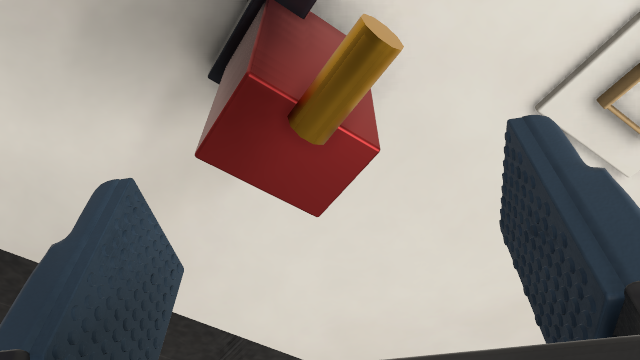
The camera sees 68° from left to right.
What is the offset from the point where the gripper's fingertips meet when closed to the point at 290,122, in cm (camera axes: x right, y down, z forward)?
(-1.5, -3.4, 10.0)

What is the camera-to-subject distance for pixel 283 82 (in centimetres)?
23.5

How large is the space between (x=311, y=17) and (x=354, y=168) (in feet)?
0.415

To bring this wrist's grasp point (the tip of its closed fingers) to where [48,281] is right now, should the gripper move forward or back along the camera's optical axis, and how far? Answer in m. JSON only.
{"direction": "back", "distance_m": 0.033}

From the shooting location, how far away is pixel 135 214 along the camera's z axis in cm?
12.3

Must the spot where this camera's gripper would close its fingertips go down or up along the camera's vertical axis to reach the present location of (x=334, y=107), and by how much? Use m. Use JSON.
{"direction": "up", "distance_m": 0.040}

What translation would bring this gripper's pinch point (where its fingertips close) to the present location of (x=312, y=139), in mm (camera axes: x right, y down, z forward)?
(-5, -26, 99)

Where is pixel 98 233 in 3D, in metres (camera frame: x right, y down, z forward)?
(-0.051, 0.012, 0.109)

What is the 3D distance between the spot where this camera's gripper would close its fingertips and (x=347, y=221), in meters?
0.332

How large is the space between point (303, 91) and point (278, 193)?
0.060 metres

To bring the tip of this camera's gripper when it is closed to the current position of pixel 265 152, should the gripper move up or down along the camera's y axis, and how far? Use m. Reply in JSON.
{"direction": "up", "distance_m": 0.021}

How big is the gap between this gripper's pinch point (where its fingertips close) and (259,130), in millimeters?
119

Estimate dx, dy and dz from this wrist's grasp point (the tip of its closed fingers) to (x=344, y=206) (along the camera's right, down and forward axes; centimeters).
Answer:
(2.2, 1.8, 31.7)

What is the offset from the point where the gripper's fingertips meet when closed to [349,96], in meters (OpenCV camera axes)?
(0.012, -0.044, 0.084)

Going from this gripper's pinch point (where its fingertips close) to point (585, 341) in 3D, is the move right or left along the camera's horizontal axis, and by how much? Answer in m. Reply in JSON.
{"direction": "right", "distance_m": 0.033}

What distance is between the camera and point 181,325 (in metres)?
1.929

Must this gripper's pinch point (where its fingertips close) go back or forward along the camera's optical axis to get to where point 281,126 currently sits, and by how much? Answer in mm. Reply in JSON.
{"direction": "forward", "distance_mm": 108}

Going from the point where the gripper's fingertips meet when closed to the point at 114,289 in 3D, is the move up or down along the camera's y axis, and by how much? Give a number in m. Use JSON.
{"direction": "down", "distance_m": 0.019}

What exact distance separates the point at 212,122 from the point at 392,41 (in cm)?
10.0

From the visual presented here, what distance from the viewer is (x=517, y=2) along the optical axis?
32.8 cm
